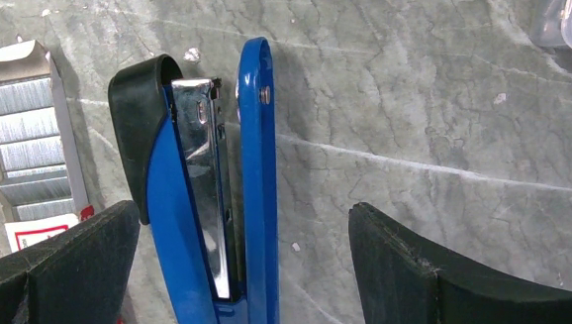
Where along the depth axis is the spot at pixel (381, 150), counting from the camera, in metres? 0.190
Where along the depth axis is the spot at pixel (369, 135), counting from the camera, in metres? 0.188
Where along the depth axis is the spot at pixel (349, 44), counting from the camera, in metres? 0.181
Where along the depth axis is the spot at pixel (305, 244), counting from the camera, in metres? 0.200
